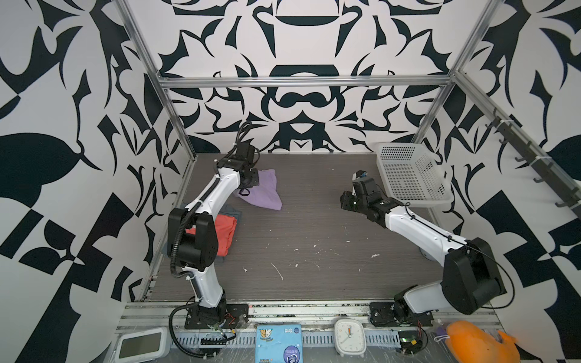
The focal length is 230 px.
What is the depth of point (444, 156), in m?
1.010
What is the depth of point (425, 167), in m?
1.110
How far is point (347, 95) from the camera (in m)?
1.029
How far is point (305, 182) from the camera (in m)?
1.110
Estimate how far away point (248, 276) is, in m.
0.849
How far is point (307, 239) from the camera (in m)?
0.930
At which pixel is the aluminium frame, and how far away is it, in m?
(453, 80), 0.914 m
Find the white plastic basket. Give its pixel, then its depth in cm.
(411, 176), 113.9 cm
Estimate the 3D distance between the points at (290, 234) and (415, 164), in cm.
73.8
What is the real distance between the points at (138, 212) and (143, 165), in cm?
17.7
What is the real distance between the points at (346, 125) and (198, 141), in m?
0.774
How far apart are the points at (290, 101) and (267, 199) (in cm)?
45.8
